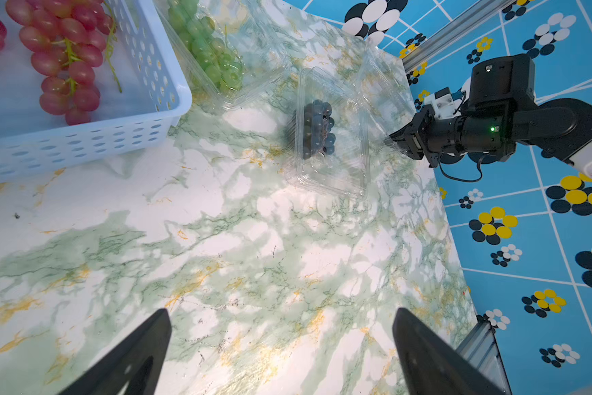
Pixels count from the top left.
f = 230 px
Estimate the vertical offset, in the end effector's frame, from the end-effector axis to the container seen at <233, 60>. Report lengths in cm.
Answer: 9.7 centimeters up
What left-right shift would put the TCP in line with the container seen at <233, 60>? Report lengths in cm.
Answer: 5.9 centimeters to the left
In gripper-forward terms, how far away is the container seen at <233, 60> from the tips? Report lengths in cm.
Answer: 28.8 centimeters
